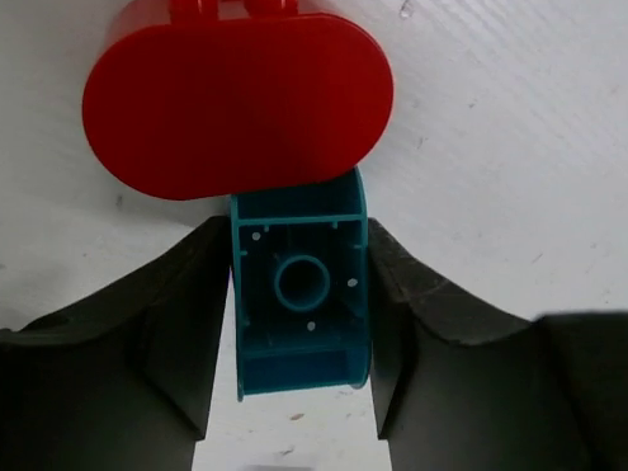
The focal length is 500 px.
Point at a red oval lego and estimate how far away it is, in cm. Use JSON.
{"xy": [232, 103], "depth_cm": 9.8}
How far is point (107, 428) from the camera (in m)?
0.07
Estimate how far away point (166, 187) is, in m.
0.10
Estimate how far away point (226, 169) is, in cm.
10.6
